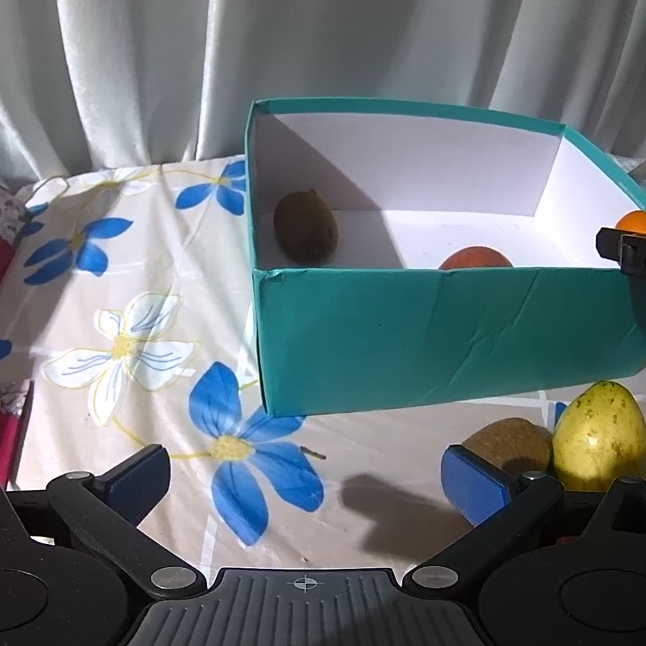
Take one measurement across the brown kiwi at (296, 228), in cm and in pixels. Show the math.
Actual size ≈ 4.7 cm
Edge pixels: (275, 233), (335, 222)
Size in pixels = √((335 − 275)² + (233 − 222)²) = 61 px
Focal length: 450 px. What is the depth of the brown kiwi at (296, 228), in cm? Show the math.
Distance = focal length × actual size ÷ size in pixels = 450 × 4.7 ÷ 61 = 34.7 cm
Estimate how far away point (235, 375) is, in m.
0.271
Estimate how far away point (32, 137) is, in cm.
38.5
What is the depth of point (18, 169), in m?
0.414
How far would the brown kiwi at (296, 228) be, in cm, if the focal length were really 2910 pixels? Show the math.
Distance = focal length × actual size ÷ size in pixels = 2910 × 4.7 ÷ 61 = 224.2 cm
